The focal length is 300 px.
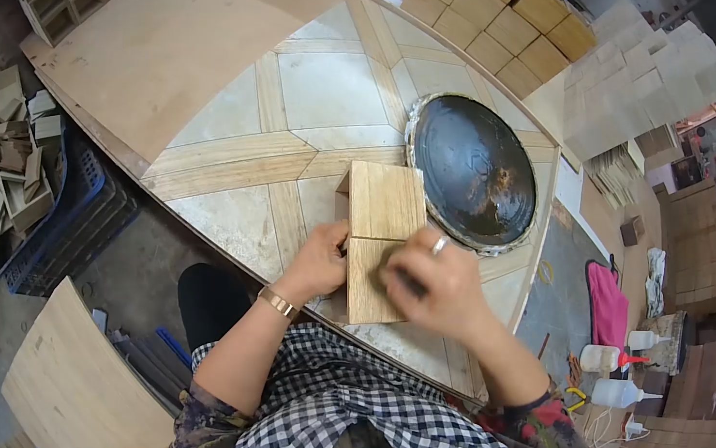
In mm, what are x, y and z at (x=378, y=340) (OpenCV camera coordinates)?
(27, 153, 373)

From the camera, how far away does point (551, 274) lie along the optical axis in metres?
0.493

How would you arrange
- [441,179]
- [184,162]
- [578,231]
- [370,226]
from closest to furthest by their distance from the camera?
1. [370,226]
2. [184,162]
3. [441,179]
4. [578,231]

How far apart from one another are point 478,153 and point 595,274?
1.413 ft

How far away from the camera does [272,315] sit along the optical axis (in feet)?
0.970

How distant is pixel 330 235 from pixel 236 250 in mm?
131

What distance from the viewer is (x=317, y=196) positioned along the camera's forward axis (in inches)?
15.57

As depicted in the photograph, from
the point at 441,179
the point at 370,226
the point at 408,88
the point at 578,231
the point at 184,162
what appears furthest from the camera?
the point at 578,231

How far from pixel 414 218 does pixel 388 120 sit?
0.209 meters

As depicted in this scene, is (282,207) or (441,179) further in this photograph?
(441,179)

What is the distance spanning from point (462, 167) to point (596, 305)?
0.483m

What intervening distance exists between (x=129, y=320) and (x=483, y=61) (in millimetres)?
1321

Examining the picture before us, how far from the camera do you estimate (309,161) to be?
15.91 inches

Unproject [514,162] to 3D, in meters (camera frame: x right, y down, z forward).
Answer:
(0.305, -0.122, 0.517)

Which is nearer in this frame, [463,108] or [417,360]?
[417,360]

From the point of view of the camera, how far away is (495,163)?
0.500 metres

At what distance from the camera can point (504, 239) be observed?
18.13 inches

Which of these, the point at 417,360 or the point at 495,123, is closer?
the point at 417,360

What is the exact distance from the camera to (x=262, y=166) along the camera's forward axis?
38.4cm

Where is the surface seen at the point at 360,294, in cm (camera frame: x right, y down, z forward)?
(0.3, 7.0, 29.1)

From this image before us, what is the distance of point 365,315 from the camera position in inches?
11.25

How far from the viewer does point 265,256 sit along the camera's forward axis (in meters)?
0.355

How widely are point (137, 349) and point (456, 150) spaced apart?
86.9 cm
